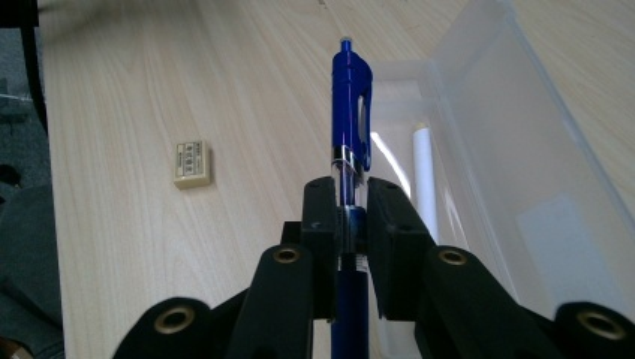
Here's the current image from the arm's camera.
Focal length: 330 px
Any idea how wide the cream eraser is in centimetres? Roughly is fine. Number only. 2
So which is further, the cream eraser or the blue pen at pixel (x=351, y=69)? cream eraser
